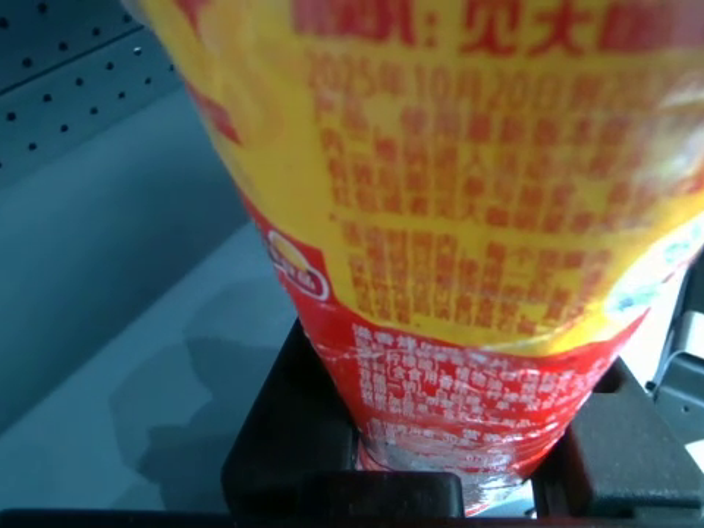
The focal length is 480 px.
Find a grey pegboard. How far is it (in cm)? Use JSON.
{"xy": [16, 131], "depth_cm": 30.7}
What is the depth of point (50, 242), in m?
0.290
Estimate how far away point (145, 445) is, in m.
0.229
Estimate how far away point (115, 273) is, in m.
0.282
